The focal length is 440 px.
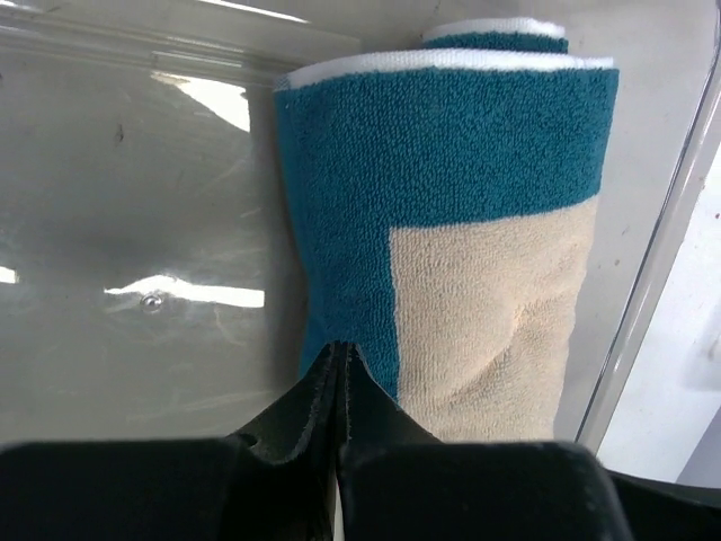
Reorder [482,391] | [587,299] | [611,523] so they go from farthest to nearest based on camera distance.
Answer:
1. [587,299]
2. [482,391]
3. [611,523]

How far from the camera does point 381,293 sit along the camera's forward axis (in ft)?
0.513

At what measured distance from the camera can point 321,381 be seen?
4.14 inches

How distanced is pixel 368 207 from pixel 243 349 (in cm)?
10.0

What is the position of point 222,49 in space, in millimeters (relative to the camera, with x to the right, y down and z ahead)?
(-51, -78, 151)

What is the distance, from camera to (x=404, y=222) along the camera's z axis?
149mm

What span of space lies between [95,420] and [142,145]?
115 mm

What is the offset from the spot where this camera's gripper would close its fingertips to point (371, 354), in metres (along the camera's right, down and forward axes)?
(0.009, 0.005, 0.015)

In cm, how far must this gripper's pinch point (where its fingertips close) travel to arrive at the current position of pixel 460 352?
4.9

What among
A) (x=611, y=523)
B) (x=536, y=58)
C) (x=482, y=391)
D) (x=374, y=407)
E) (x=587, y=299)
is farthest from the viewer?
(x=587, y=299)

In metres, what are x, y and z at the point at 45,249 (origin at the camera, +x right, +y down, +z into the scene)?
(-0.111, -0.008, 0.149)

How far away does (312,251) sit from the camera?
165mm

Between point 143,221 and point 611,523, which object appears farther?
point 143,221

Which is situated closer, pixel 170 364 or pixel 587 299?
pixel 170 364

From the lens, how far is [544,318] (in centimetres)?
19.2

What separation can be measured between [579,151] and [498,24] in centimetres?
5.6

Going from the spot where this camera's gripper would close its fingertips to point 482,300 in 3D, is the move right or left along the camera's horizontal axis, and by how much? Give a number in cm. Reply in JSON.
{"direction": "right", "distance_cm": 5.1}

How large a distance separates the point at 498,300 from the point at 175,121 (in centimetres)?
13.5

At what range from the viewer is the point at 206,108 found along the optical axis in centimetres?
15.7

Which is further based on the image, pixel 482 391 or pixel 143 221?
pixel 482 391

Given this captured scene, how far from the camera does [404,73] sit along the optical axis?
0.437ft

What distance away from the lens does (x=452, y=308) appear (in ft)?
0.531

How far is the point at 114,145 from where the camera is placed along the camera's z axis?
14.7 cm

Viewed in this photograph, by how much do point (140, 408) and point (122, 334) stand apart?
38 millimetres

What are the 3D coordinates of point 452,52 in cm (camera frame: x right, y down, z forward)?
(2.6, -6.9, 13.5)

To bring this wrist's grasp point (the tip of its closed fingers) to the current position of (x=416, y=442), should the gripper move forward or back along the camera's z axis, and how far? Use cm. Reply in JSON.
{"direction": "back", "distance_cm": 7.4}

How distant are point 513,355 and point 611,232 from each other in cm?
20.6
